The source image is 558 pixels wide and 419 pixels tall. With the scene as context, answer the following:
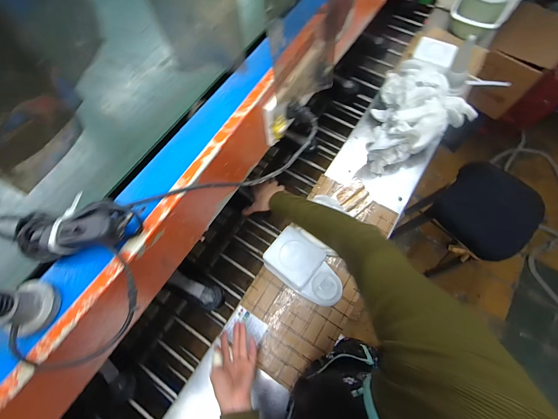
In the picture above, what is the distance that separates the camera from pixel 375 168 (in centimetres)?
74.8

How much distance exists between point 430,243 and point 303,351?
1268 mm

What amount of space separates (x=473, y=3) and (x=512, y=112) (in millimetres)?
1007

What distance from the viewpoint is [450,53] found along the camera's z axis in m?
0.80

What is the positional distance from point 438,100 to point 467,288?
119.6 cm

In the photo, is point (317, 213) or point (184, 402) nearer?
point (317, 213)

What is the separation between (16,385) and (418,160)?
34.02 inches

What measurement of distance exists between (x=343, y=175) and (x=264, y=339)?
0.48 meters

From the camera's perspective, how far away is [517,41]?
125.6 centimetres

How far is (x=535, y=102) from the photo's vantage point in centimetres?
148.1

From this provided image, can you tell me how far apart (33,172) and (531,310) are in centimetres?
207.9

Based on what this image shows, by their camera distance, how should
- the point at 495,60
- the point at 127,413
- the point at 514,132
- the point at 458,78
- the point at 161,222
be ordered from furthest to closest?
1. the point at 514,132
2. the point at 495,60
3. the point at 458,78
4. the point at 127,413
5. the point at 161,222

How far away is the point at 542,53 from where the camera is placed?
113.9cm

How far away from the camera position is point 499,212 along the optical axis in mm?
867

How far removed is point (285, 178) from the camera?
3.805ft

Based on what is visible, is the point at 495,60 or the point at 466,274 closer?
the point at 495,60

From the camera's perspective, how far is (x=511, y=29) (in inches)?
51.03

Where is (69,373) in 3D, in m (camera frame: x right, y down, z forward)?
(-0.180, 0.141, 0.223)

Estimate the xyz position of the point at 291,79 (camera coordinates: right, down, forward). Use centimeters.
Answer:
(1.4, -14.6, 29.3)

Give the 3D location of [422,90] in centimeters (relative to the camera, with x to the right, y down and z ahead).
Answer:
(39.4, -32.5, 71.4)

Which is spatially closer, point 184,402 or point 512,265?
point 184,402

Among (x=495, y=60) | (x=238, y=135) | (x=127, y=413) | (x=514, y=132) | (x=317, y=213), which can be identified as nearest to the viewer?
(x=238, y=135)

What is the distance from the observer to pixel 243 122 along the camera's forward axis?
258mm
